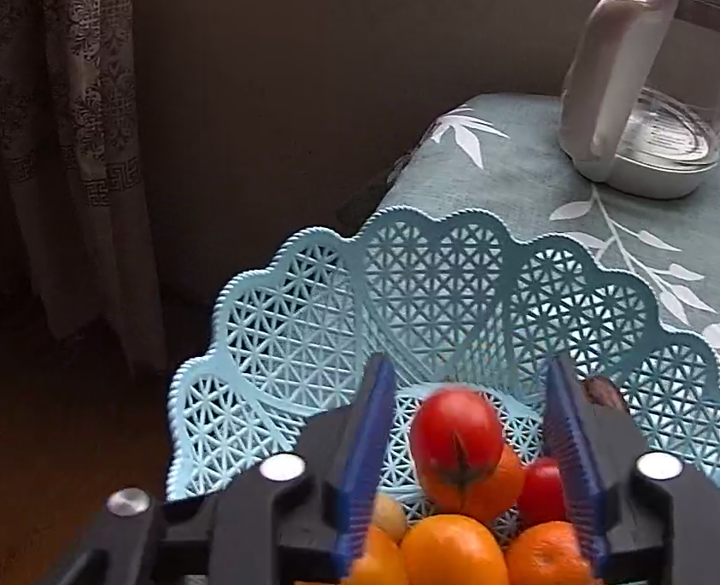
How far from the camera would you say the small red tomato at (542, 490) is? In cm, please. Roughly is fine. Looks like 17 cm.
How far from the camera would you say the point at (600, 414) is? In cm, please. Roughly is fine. Looks like 9 cm.
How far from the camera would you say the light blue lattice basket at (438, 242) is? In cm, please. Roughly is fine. Looks like 23 cm.
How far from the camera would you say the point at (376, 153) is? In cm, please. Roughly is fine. Looks like 73 cm.
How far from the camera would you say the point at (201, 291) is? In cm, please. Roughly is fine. Looks like 112 cm.
